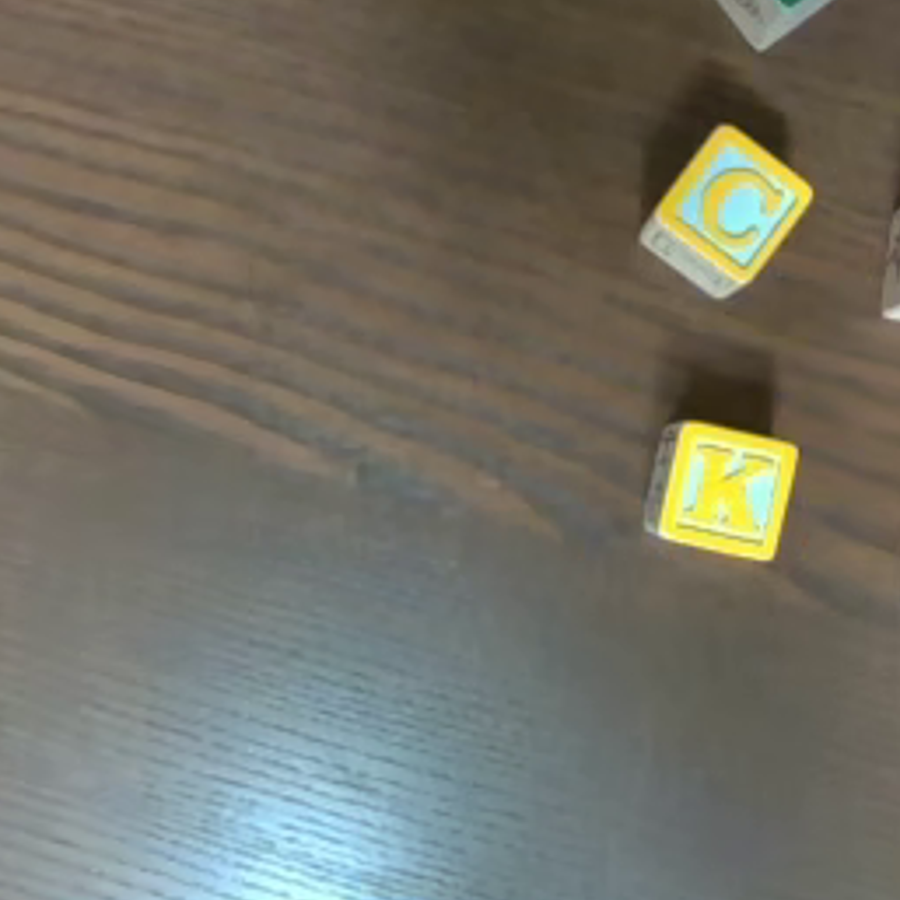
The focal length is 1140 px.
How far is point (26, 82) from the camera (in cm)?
31.2
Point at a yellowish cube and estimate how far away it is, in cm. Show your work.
Position in the image: (719, 499)
Edge pixels: (656, 475), (786, 505)
Span in the image = sqrt((786 - 656)^2 + (505 - 475)^2) = 133 px
Physical span: about 3.3 cm
Distance from the camera = focal length * physical span / span in the image = 1140 * 3.3 / 133 = 28.3 cm
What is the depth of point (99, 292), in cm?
31.4
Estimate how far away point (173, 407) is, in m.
0.316
